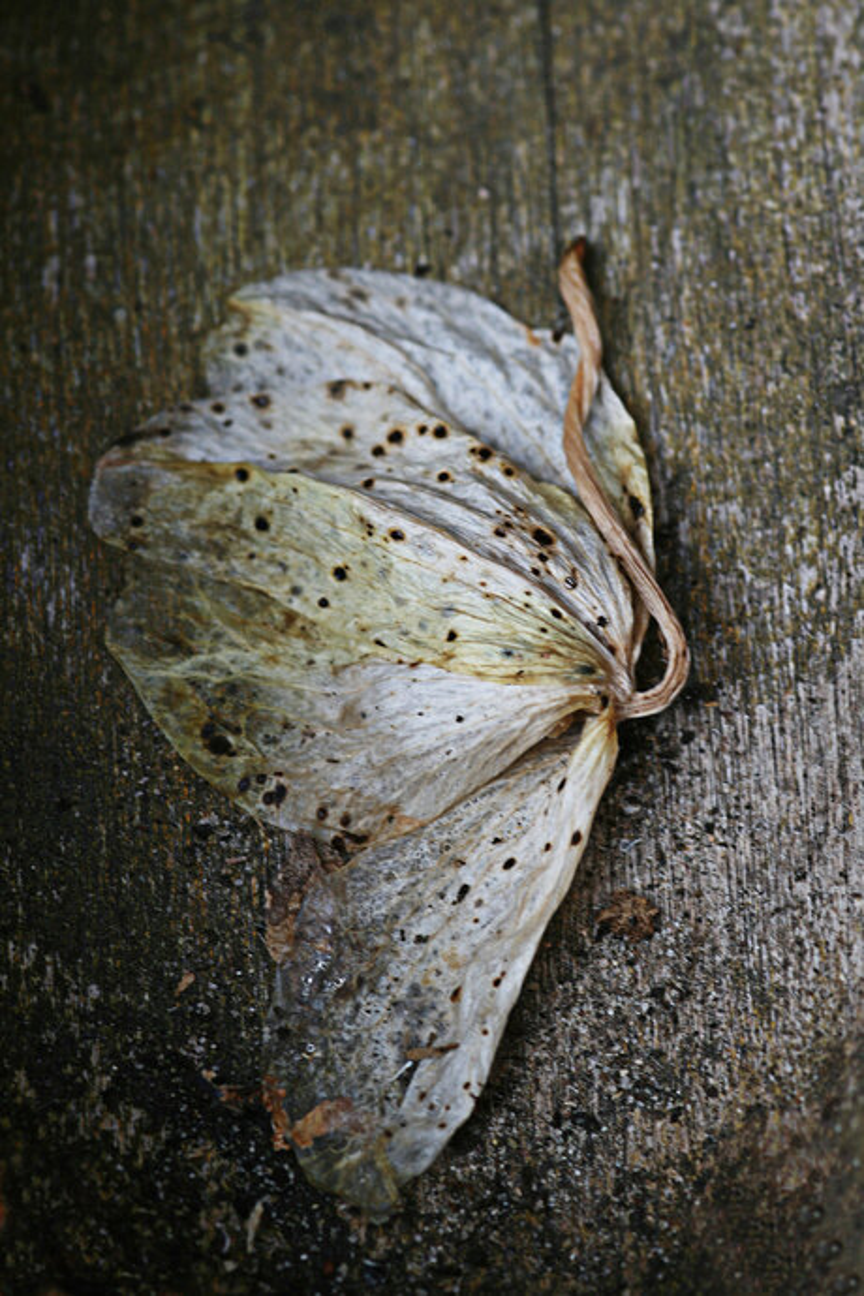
Prompt: The moth-like leaf shape near (391, 667), length end to end in centimeters? Number only.
Response: 6.0

Prompt: With the gripper opened to 7.7 cm, will the moth-like leaf shape near (391, 667) fit between the fingers? Yes or no?
Response: yes

Prompt: How far is the moth-like leaf shape near (391, 667) away from the curved dry stalk near (600, 498) in centimeters? Number only.
Response: 1.7

Prompt: From the camera, how far is the moth-like leaf shape near (391, 667) in centimeters? Number only.
Response: 11.1

